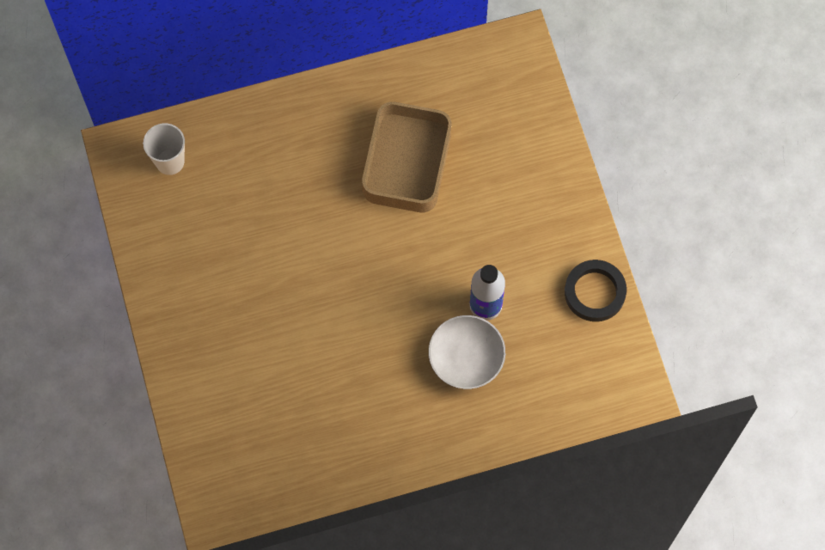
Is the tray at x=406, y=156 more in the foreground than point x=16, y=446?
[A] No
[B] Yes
B
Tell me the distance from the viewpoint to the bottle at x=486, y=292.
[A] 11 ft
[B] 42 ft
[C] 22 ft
A
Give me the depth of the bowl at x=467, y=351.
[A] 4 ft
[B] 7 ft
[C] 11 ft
C
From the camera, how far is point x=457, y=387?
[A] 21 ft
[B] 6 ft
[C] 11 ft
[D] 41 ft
C
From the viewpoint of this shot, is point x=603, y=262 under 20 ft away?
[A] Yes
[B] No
A
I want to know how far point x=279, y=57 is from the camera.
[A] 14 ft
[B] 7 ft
A
